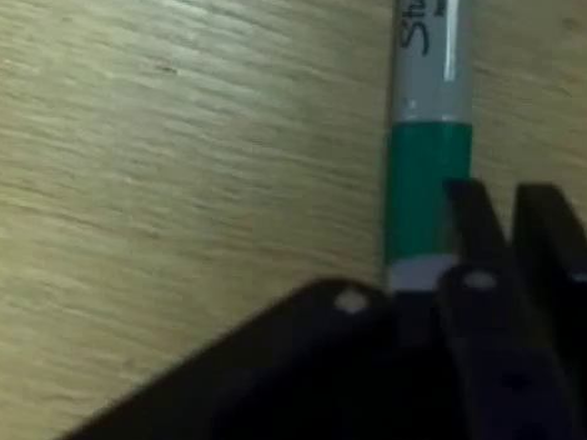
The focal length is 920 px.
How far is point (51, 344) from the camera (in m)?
0.23
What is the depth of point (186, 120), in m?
0.23
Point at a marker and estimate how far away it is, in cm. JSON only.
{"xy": [431, 61], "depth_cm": 21.1}
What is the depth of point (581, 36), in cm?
24.4
